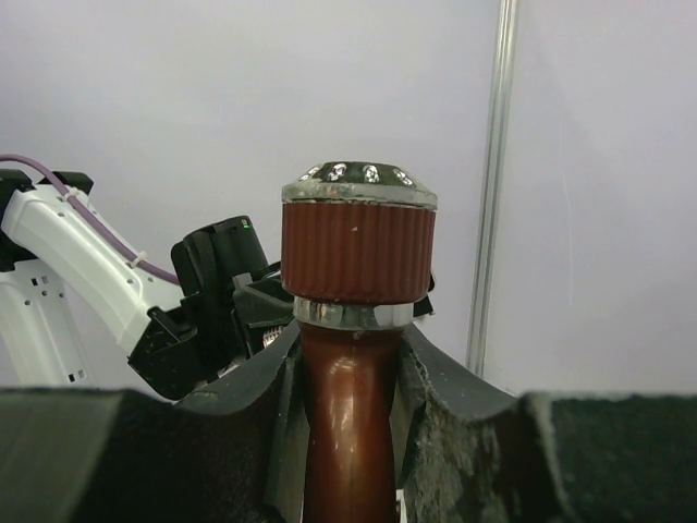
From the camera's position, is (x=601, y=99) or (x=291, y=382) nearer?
(x=291, y=382)

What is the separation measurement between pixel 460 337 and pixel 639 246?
44.2 cm

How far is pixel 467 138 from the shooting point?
0.923 m

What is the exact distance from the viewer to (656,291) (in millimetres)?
647

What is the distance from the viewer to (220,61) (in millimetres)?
712

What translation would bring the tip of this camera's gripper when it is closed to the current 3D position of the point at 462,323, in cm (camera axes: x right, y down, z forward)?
(25.9, 11.5, 85.5)

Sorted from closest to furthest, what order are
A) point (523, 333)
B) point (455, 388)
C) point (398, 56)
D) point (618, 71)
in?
point (455, 388) < point (618, 71) < point (398, 56) < point (523, 333)

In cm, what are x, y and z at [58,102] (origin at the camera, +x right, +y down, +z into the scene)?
(-44.5, -24.7, 63.7)

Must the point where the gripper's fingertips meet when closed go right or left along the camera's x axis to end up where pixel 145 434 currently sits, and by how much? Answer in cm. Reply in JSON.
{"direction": "left", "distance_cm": 1.7}

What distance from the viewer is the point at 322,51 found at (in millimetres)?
774

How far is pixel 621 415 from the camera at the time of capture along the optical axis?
0.033m

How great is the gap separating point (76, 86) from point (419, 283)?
0.750m

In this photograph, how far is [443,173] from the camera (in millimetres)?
915

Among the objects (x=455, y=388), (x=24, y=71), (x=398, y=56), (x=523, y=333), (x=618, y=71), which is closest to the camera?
(x=455, y=388)

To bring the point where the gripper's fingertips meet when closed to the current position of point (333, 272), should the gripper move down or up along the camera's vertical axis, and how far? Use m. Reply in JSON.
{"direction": "up", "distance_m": 0.017}

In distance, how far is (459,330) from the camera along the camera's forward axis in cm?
100.4

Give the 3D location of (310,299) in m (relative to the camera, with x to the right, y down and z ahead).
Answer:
(-0.009, 0.007, 0.096)

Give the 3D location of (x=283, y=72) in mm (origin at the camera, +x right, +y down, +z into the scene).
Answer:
(-122, -345, 753)

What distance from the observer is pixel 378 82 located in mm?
824

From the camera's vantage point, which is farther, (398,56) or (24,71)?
(398,56)

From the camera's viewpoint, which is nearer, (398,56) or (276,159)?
(276,159)

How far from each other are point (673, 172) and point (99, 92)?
87.7 centimetres

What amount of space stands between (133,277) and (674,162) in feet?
2.388

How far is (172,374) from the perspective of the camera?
34.2 cm

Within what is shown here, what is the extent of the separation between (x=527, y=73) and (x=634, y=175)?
330mm

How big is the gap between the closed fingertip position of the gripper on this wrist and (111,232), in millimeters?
340

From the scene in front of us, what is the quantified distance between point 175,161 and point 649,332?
81.1 centimetres
